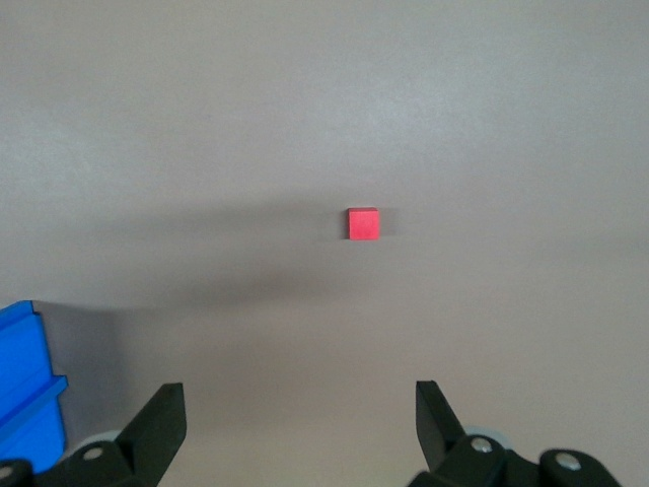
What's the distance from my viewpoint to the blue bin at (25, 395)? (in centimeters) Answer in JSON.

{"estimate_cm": 50.8}

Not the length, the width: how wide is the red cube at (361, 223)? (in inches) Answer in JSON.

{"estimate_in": 1.5}

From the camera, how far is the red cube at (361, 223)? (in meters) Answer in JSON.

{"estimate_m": 0.474}

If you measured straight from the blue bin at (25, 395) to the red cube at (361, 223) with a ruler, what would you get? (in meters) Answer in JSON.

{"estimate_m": 0.490}

